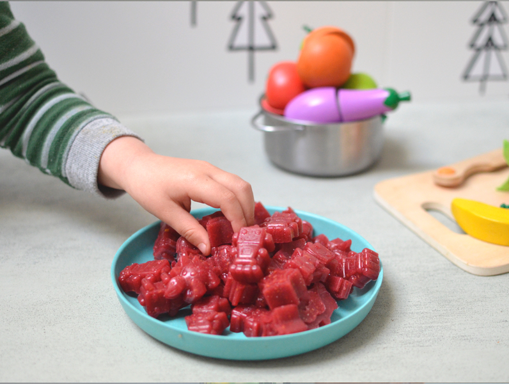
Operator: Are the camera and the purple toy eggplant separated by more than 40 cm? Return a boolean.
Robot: True
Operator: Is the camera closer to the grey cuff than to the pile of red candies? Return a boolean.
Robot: False
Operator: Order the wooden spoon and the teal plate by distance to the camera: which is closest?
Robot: teal plate
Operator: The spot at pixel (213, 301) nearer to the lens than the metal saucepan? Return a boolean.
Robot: True
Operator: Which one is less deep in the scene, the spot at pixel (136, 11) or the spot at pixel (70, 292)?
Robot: spot at pixel (70, 292)
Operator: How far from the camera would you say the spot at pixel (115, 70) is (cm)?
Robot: 83.1
